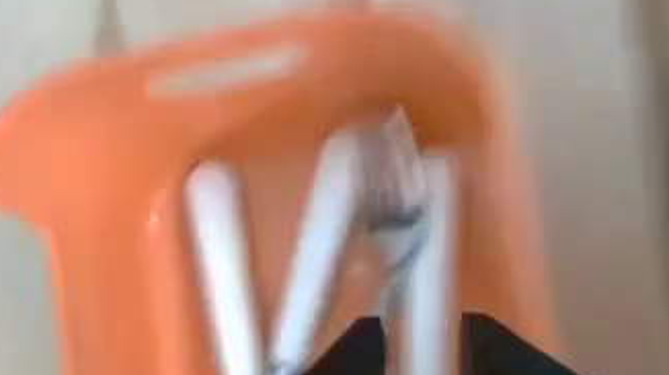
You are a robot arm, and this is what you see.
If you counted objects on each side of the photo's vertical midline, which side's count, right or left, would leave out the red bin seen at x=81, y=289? Right.
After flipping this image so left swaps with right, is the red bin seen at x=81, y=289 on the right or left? Right.
